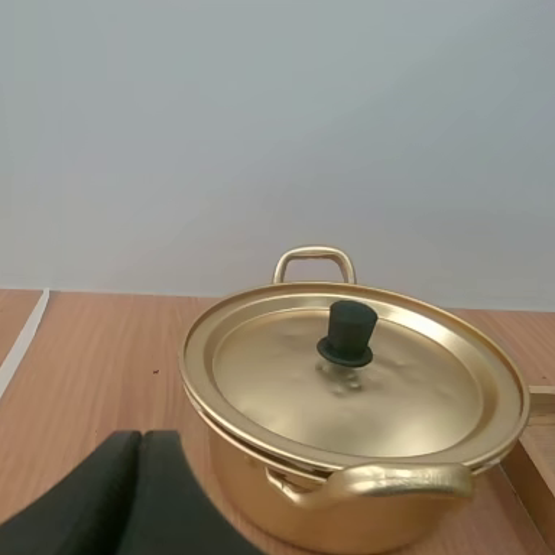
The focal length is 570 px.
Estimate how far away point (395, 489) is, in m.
0.20
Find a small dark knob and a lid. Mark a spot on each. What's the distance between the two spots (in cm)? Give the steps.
Small dark knob: at (351, 320), depth ≈ 27.4 cm
Lid: at (330, 375), depth ≈ 27.3 cm
Difference across the image ≈ 2.9 cm
Depth difference = 27.4 - 27.3 = 0.1 cm
Total distance = √(difference across the image² + depth difference²) = √(2.9² + 0.1²) = 2.9 cm
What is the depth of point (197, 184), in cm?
45.4
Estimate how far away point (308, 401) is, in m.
0.26
